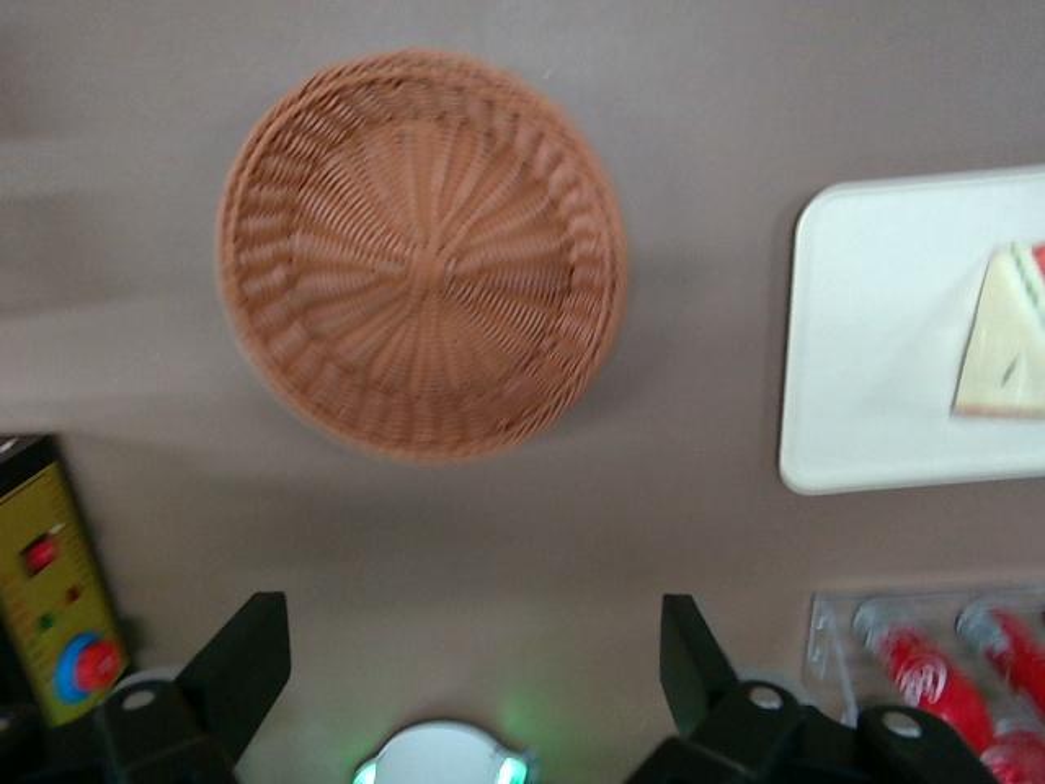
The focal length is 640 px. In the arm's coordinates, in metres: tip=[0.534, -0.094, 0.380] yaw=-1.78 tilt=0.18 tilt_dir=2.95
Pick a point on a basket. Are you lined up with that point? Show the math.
Basket: pixel (422, 253)
Spot straight below the gripper: (506, 308)
Offset right in the picture ≈ -0.065 m
Offset up in the picture ≈ 0.045 m
Picture right, in the arm's axes = (cos(yaw), sin(yaw)) = (cos(-1.78), sin(-1.78)) = (-0.208, -0.978)
Picture up, in the arm's axes = (-sin(yaw), cos(yaw)) = (0.978, -0.208)
Move = offset right × picture right + offset up × picture up = -0.065 × (-0.208, -0.978) + 0.045 × (0.978, -0.208) = (0.058, 0.054) m
Target = tip + move = (0.534, -0.094) + (0.058, 0.054) = (0.592, -0.040) m
Distance to move = √(0.058² + 0.054²) = 0.079 m
Lined up (within 0.02 m)? 0.079 ≥ 0.02, so no
